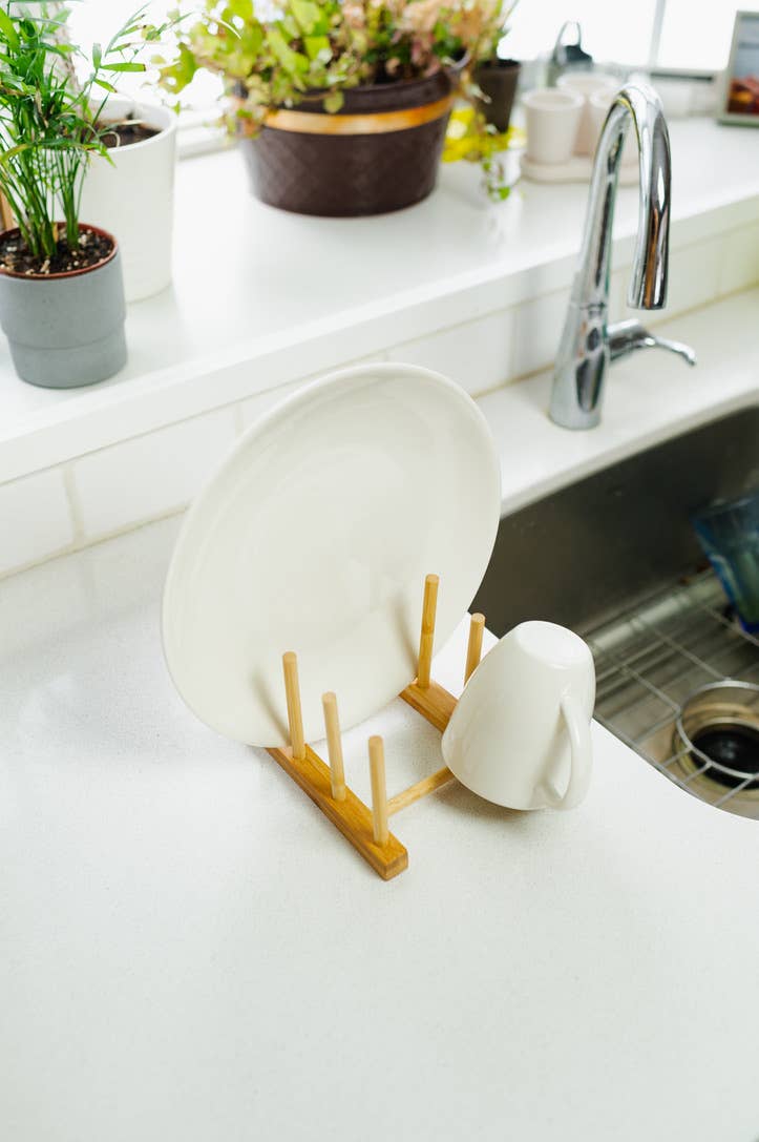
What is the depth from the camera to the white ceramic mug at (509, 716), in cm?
69.1
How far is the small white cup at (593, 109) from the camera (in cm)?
136.4
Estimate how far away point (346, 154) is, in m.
1.190
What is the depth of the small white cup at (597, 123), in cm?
131.4
